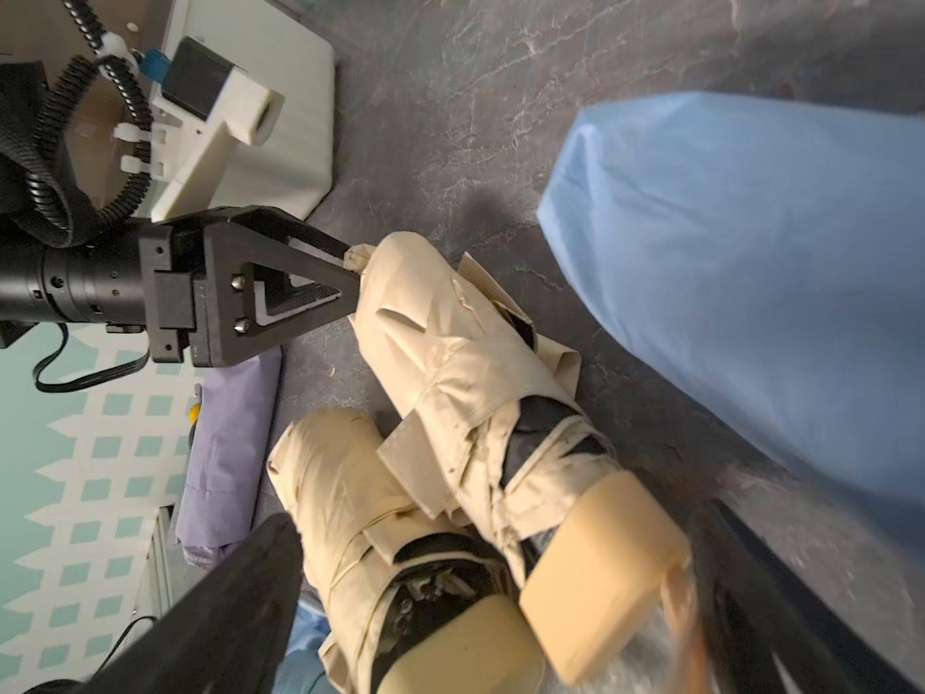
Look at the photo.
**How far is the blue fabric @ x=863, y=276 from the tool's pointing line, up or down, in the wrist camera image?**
5.4 cm up

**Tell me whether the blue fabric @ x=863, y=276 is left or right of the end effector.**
right

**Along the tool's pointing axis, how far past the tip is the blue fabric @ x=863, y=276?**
1.3 cm

